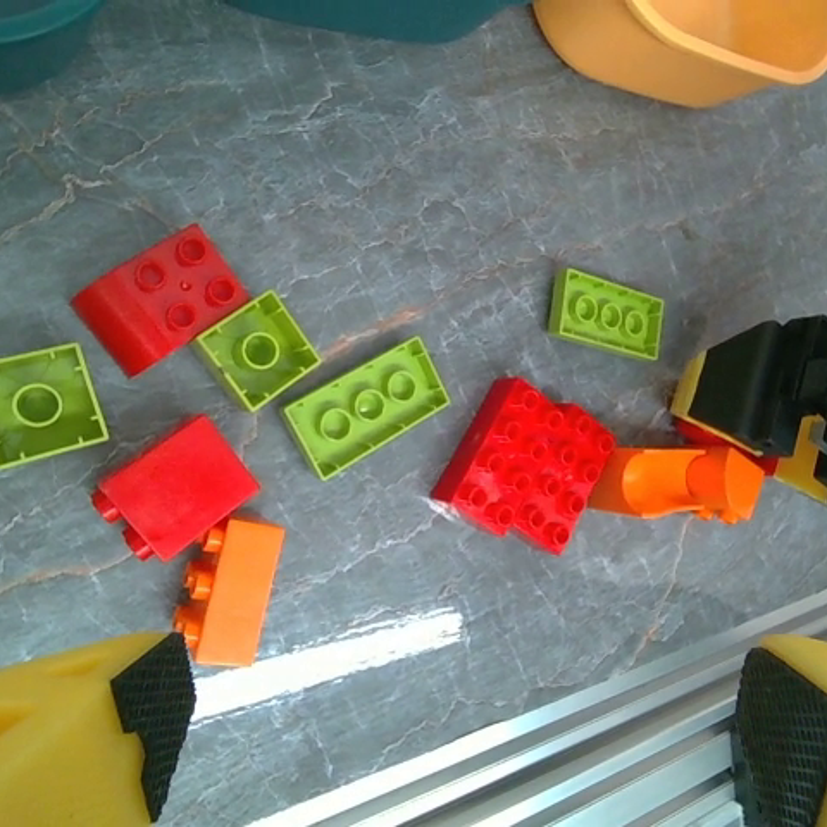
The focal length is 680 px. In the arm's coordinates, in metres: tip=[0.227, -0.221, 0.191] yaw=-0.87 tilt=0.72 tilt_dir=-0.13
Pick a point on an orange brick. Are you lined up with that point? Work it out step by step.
Orange brick: pixel (230, 581)
Spot straight below the gripper: (222, 527)
Offset right in the image ≈ 0.002 m
Offset up in the image ≈ -0.018 m
Image right, in the arm's axes = (cos(yaw), sin(yaw)) = (cos(-0.87), sin(-0.87)) = (0.645, -0.764)
Image up, in the arm's axes = (-sin(yaw), cos(yaw)) = (0.764, 0.645)
Move = offset right × image right + offset up × image up = 0.002 × (0.645, -0.764) + (-0.018) × (0.764, 0.645) = (-0.012, -0.013) m
Target = tip + move = (0.227, -0.221) + (-0.012, -0.013) = (0.215, -0.234) m
Distance to move = √((-0.012)² + (-0.013)²) = 0.018 m
Lined up (within 0.02 m)? 0.018 < 0.02, so yes
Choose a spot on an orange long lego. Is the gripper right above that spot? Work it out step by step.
Orange long lego: pixel (646, 483)
Spot straight below the gripper: (222, 527)
Offset right in the image ≈ 0.198 m
Offset up in the image ≈ 0.003 m
Image right, in the arm's axes = (cos(yaw), sin(yaw)) = (cos(-0.87), sin(-0.87)) = (0.645, -0.764)
Image up, in the arm's axes = (-sin(yaw), cos(yaw)) = (0.764, 0.645)
Move = offset right × image right + offset up × image up = 0.198 × (0.645, -0.764) + 0.003 × (0.764, 0.645) = (0.130, -0.149) m
Target = tip + move = (0.227, -0.221) + (0.130, -0.149) = (0.357, -0.370) m
Distance to move = √(0.130² + (-0.149)²) = 0.198 m
Lined up (within 0.02 m)? 0.198 ≥ 0.02, so no
